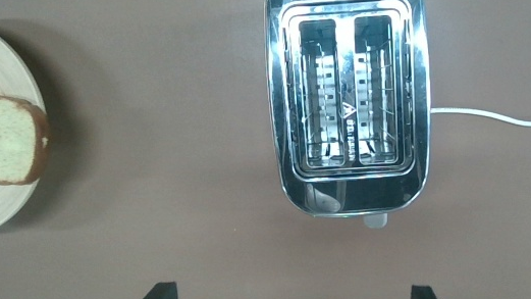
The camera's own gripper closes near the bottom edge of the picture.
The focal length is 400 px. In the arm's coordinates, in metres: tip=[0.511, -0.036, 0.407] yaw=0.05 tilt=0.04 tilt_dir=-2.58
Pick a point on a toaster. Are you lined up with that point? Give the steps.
Toaster: pixel (347, 128)
Where the gripper would land: (319, 179)
Gap right in the image ~ 0.028 m
Gap up in the image ~ 0.049 m
Image right, in the arm's axes = (cos(yaw), sin(yaw)) = (cos(0.05), sin(0.05)) = (0.999, 0.050)
Image up, in the arm's axes = (-sin(yaw), cos(yaw)) = (-0.050, 0.999)
Move = gap right * image right + gap up * image up = 0.028 * (0.999, 0.050) + 0.049 * (-0.050, 0.999) = (0.026, 0.050) m
Target = tip + move = (0.511, -0.036) + (0.026, 0.050) = (0.537, 0.014) m
Distance to move = sqrt(0.026**2 + 0.050**2) = 0.056 m
Lined up (within 0.02 m)? 0.056 >= 0.02, so no
